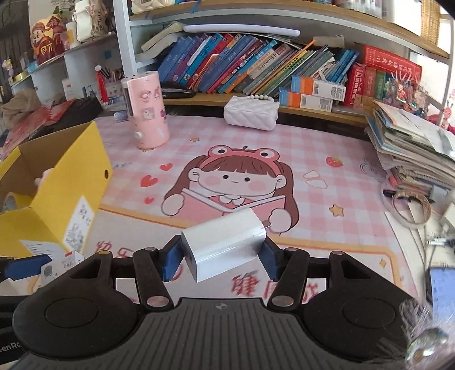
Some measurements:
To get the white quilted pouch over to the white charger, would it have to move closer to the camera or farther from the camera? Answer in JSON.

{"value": "closer"}

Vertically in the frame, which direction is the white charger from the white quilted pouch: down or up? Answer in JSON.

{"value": "down"}

